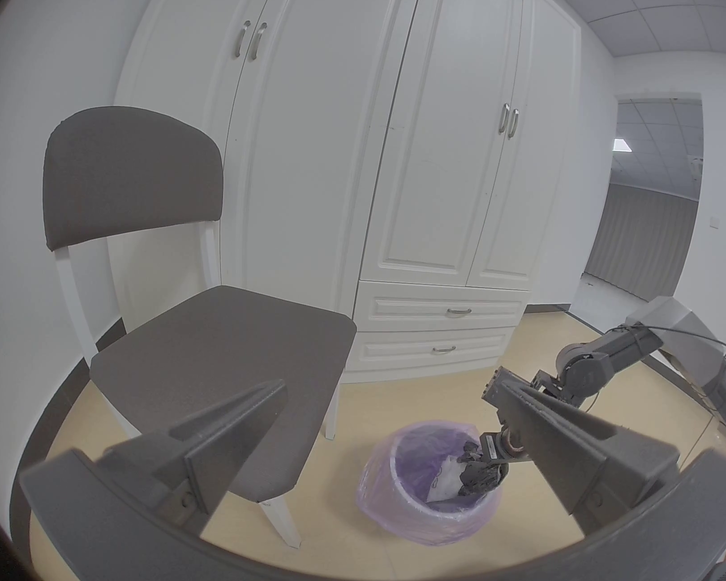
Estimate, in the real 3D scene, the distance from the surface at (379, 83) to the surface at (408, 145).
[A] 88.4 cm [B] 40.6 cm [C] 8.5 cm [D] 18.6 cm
D

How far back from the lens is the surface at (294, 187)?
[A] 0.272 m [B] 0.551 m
B

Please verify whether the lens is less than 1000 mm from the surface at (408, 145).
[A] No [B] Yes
B

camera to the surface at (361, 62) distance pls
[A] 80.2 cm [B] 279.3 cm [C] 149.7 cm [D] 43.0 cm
D

